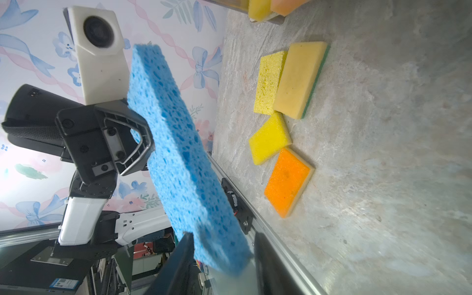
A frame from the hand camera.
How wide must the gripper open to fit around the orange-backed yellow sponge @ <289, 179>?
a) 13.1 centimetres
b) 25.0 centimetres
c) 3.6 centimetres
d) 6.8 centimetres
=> d
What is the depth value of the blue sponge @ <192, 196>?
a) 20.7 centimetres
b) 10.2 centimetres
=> b
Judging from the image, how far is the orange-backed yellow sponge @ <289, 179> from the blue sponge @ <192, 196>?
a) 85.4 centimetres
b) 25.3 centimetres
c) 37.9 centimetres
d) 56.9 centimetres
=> b
